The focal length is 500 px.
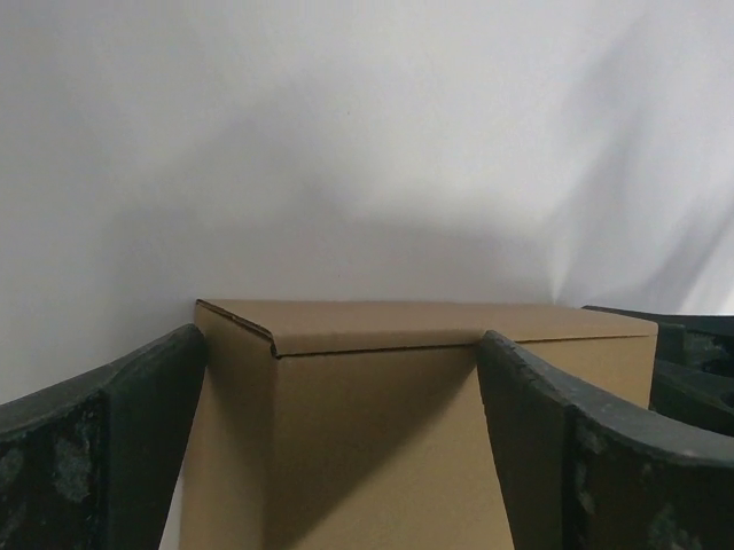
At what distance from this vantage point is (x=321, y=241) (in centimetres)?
17.7

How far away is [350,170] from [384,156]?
0.055 ft

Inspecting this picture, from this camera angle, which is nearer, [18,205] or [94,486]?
[94,486]

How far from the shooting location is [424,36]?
191mm

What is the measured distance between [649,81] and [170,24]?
0.27 m

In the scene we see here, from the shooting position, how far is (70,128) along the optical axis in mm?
129

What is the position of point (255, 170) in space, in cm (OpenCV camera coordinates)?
(-3.6, -3.4, 16.0)

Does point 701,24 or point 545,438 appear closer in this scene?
point 545,438

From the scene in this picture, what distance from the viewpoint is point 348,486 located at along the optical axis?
0.13 meters

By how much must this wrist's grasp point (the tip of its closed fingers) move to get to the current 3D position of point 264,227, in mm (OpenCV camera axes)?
(-26, -34, 15)

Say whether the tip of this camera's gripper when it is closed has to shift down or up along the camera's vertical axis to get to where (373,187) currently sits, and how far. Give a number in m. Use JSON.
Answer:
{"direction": "up", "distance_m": 0.051}

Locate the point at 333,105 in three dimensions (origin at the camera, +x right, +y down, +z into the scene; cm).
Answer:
(-1.2, -5.9, 17.2)

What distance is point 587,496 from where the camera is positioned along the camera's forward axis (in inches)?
3.07

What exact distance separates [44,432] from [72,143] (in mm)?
87

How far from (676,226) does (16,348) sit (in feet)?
1.21

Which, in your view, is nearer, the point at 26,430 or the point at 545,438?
the point at 26,430

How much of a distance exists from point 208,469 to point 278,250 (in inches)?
2.83

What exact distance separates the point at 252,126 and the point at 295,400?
88mm

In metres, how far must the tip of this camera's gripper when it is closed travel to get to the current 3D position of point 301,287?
0.03

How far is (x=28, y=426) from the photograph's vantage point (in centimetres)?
7.2

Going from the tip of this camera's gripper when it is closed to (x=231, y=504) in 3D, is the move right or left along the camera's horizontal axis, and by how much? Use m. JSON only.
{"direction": "left", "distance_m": 0.029}

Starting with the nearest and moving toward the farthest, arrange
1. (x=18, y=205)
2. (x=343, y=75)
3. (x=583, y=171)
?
(x=18, y=205) < (x=343, y=75) < (x=583, y=171)

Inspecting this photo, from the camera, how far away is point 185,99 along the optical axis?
14.4 centimetres

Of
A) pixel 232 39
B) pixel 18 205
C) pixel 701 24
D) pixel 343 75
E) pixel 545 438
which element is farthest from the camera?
pixel 701 24

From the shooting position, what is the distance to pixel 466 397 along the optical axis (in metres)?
0.15

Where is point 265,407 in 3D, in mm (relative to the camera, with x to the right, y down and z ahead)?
(-25, 32, 120)

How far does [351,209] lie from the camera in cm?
18.3
